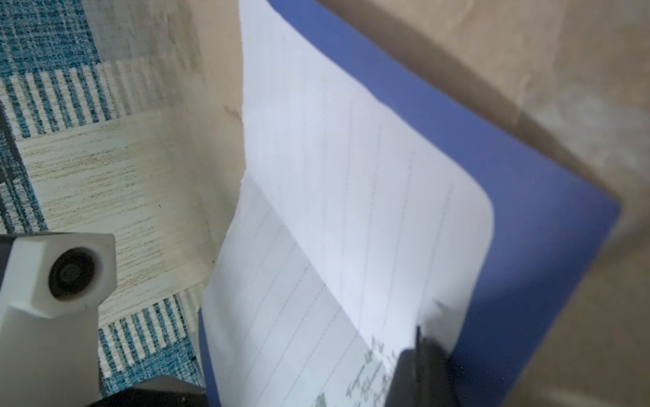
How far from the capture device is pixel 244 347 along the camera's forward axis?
0.603 feet

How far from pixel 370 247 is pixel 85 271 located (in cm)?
16.8

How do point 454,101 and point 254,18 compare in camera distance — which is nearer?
point 454,101

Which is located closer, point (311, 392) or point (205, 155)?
point (311, 392)

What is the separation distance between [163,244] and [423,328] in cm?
51.4

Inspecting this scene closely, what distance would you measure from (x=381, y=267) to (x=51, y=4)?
618 millimetres

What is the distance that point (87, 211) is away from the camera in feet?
2.072

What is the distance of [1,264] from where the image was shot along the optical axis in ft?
0.691

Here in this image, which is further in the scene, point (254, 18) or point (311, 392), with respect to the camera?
point (311, 392)

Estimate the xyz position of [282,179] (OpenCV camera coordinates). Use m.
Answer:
(-0.013, -0.008, 0.146)

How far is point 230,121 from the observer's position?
0.575ft

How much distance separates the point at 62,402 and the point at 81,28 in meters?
0.505

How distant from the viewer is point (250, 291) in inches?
7.24

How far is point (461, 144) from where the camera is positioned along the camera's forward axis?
6.6 centimetres

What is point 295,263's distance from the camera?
0.156 meters

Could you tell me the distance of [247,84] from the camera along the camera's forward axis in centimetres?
14.5

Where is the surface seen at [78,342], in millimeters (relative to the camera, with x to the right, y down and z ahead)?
(-103, 54, 220)

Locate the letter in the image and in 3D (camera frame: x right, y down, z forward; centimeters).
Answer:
(348, 224), at (0.7, 0.5, 11.3)
